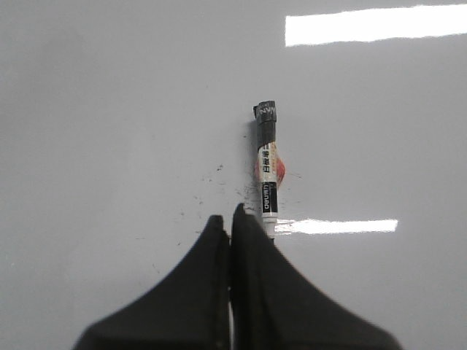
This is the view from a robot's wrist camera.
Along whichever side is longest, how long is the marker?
approximately 127mm
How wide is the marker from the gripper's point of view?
approximately 17mm
